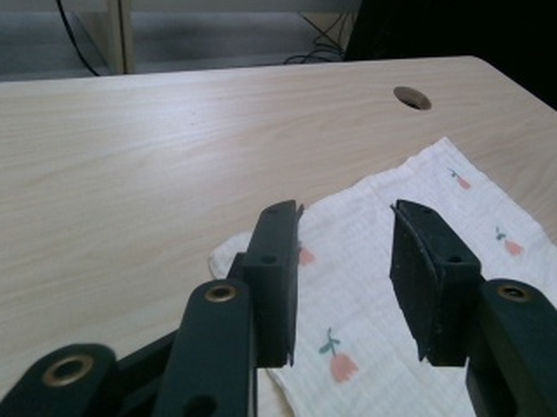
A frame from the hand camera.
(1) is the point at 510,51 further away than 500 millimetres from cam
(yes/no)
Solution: Yes
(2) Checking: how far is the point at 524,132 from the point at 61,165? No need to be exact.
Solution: 494 millimetres
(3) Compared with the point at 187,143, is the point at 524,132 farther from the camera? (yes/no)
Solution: Yes
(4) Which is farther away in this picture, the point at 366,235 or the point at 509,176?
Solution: The point at 509,176
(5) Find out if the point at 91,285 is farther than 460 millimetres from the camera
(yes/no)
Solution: No
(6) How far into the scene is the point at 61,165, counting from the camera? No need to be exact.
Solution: 260 millimetres
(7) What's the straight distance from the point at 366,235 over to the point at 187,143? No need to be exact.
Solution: 156 millimetres
